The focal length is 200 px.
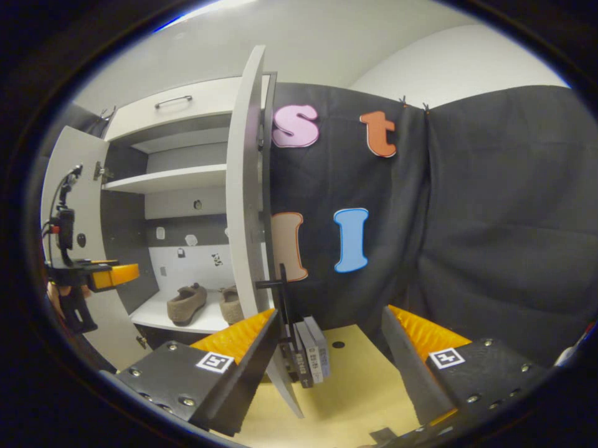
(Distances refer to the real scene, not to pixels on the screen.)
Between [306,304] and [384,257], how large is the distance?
405 millimetres

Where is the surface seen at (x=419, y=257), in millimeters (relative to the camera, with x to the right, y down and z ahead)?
(564, 179, 805)

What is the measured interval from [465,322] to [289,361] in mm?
727

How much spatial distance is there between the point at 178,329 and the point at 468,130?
1.40m

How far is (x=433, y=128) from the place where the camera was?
0.77 m

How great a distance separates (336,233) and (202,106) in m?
0.66

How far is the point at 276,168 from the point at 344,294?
0.65 m

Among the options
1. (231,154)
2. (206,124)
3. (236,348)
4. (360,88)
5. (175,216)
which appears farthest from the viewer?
(360,88)

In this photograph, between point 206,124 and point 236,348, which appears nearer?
point 236,348

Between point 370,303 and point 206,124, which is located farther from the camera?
point 370,303

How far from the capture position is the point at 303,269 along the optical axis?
29.77 inches

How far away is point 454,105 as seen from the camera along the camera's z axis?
2.103 ft

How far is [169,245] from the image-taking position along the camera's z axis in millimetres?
642

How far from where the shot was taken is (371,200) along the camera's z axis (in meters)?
0.77

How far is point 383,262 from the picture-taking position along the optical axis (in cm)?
78.7

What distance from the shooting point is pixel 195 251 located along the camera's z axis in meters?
0.66

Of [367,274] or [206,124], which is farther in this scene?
[367,274]

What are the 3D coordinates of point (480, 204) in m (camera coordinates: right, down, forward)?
(0.700, -0.096, 0.538)

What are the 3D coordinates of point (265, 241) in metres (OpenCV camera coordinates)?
(-0.070, 0.041, 0.402)

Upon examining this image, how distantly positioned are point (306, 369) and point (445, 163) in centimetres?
107.2

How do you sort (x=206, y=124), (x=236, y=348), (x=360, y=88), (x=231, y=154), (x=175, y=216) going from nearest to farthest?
(x=236, y=348)
(x=231, y=154)
(x=206, y=124)
(x=175, y=216)
(x=360, y=88)

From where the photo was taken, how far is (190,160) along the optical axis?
62.3 cm

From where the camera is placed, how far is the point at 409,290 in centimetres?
84.1
